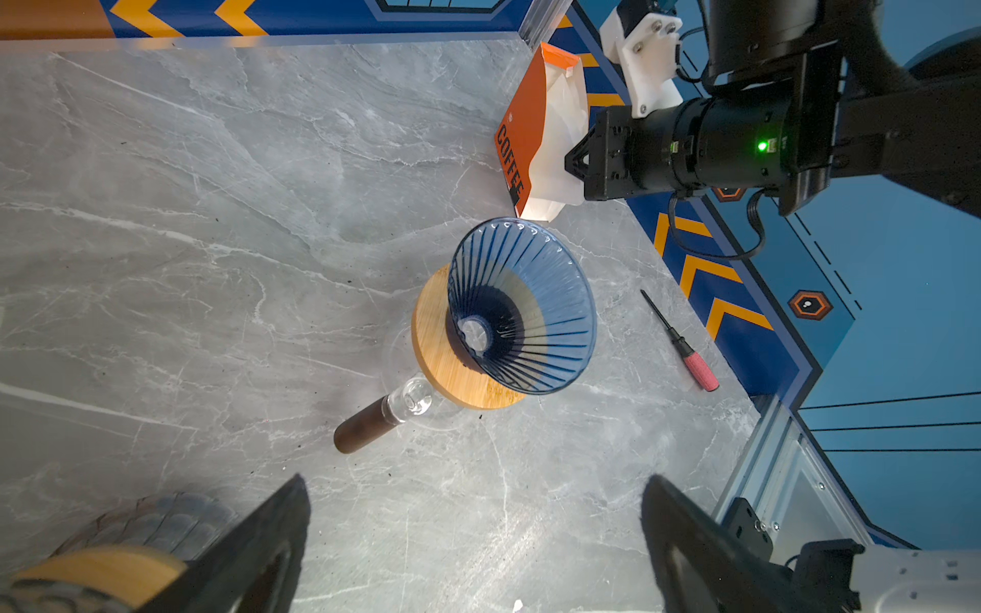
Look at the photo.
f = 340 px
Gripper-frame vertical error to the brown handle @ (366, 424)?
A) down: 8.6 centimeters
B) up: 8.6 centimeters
A
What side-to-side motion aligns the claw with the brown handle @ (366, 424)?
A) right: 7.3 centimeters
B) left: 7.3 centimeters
B
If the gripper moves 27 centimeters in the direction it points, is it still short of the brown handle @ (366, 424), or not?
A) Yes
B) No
B
